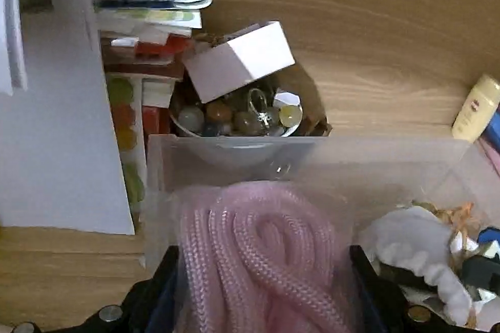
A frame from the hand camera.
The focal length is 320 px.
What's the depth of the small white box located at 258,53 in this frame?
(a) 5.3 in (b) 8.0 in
b
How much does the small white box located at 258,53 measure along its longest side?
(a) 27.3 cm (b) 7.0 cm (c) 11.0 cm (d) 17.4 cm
b
